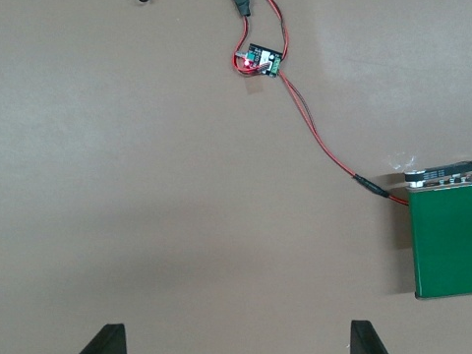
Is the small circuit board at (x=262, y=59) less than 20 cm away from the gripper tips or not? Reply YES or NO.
NO
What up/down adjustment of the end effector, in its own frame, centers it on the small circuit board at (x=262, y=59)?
20.9 cm up
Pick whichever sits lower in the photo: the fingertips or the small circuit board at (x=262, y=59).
the fingertips
